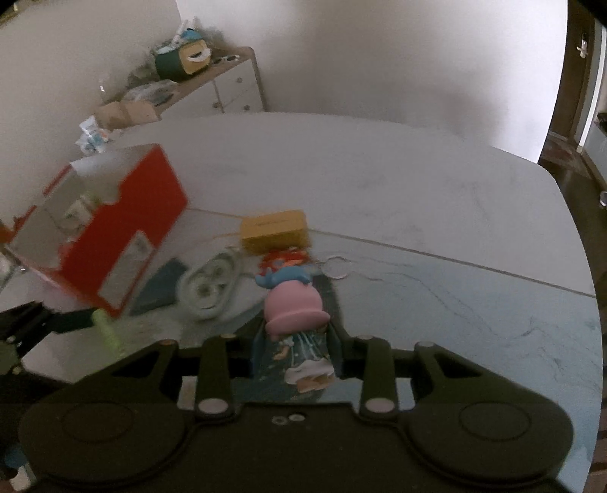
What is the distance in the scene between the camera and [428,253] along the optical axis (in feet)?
0.918

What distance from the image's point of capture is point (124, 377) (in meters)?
0.060

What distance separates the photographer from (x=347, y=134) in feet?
1.460

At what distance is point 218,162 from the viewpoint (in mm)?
455

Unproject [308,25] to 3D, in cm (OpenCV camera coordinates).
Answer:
(3.9, -91.3, 82.3)

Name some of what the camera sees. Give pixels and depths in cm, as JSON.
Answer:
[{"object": "cluttered sideboard", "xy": [213, 87], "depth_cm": 85.3}, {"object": "small figurine", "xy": [294, 307], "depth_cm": 13.1}, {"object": "green tube", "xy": [108, 328], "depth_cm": 19.5}]

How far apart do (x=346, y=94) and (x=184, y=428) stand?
1238 mm

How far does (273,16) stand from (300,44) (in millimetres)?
172

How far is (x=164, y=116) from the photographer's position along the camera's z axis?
2.312 ft

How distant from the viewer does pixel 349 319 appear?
251 mm

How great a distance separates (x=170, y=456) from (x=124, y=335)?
299mm

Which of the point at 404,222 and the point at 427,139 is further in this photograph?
the point at 427,139

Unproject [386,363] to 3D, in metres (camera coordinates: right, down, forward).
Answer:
(0.026, 0.031, 0.077)

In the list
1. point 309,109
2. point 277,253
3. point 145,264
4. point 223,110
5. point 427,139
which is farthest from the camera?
point 309,109

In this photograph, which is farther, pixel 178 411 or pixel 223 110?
pixel 223 110

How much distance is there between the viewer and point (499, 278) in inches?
9.65

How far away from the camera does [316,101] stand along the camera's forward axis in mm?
1103

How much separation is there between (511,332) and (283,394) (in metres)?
0.222
